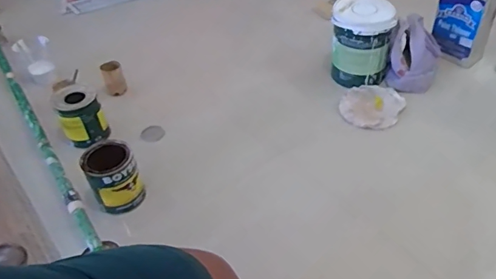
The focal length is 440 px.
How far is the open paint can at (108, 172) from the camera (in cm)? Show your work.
Edges: (96, 143), (131, 210)
Real span ≈ 17.1 cm
Span in the image = √((131 − 96)² + (210 − 143)²) = 76 px
Distance = focal length × real span ÷ span in the image = 440 × 17.1 ÷ 76 = 99.0 cm
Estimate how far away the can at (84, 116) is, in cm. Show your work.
Edges: (67, 85), (92, 145)
Real span ≈ 16.3 cm
Span in the image = √((92 − 67)² + (145 − 85)²) = 65 px
Distance = focal length × real span ÷ span in the image = 440 × 16.3 ÷ 65 = 110.3 cm
